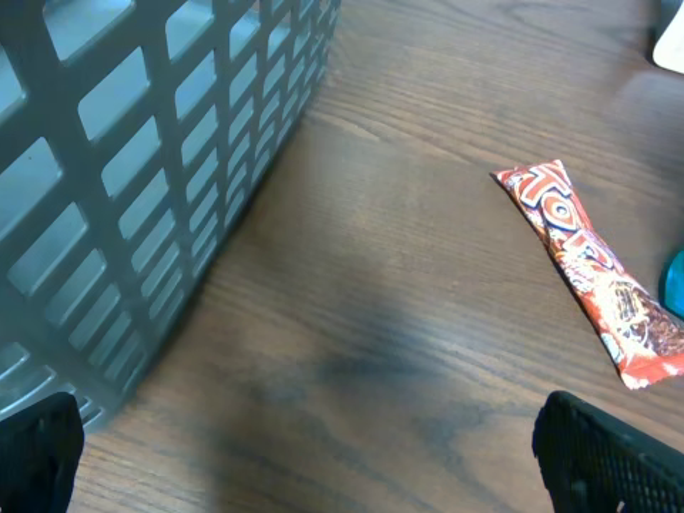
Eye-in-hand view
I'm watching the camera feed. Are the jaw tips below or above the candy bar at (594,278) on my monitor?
In the photo, the jaw tips are below the candy bar at (594,278).
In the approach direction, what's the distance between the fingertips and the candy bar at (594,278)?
7.4 inches more.
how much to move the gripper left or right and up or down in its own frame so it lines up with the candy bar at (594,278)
Shift 7.5 inches right and 2.8 inches down.
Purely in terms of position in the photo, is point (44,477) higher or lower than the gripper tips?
Point (44,477) is lower in the photo.
